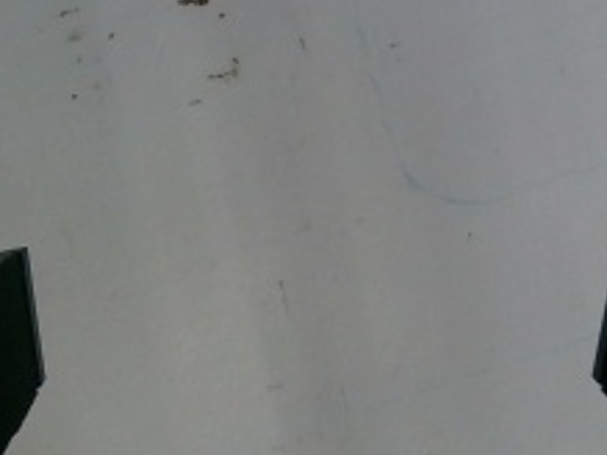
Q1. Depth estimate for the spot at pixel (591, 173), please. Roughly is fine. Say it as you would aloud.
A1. twenty-seven centimetres

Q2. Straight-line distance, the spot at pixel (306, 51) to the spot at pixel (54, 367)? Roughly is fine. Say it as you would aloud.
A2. seventeen centimetres

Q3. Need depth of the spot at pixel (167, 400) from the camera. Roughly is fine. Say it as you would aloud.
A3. twenty-six centimetres

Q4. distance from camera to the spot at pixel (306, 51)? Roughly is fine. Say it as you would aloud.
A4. twenty-six centimetres

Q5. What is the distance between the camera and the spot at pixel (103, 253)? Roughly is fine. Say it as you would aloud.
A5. twenty-five centimetres

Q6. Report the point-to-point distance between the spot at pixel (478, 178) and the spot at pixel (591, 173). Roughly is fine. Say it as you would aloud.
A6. five centimetres

